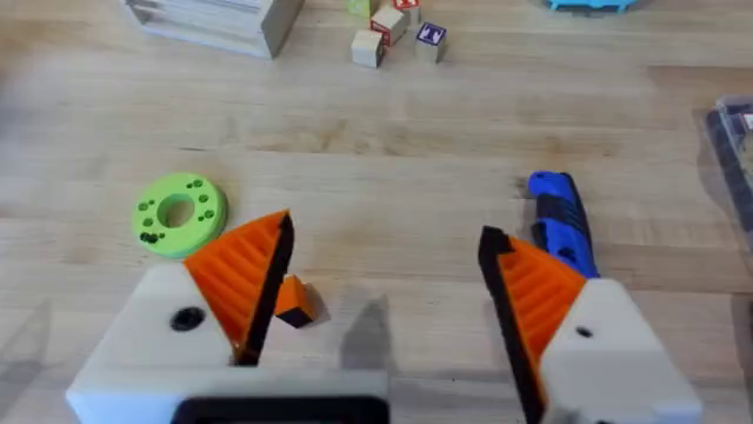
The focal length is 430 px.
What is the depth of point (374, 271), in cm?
42.4
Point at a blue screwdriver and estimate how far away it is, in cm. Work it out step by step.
Pixel: (562, 218)
Endpoints: (532, 231), (586, 220)
Apparent size = √((586 − 532)² + (231 − 220)²) = 55 px
Real size ≈ 5.0 cm
Depth = focal length × real size ÷ apparent size = 430 × 5.0 ÷ 55 = 39.1 cm
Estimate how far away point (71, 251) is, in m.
0.437
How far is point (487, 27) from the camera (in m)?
0.542
